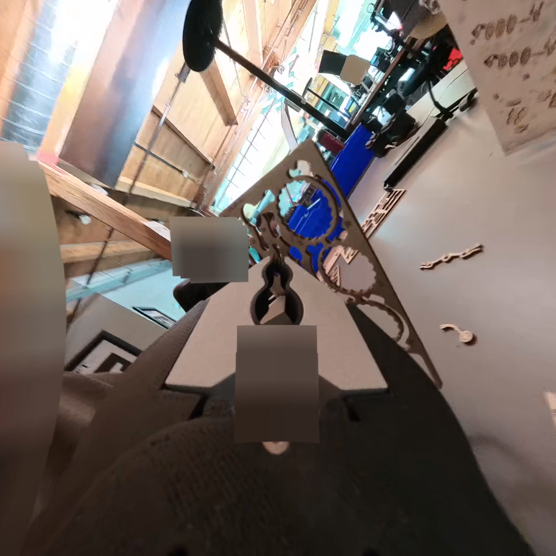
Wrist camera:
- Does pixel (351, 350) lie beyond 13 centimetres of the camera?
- No
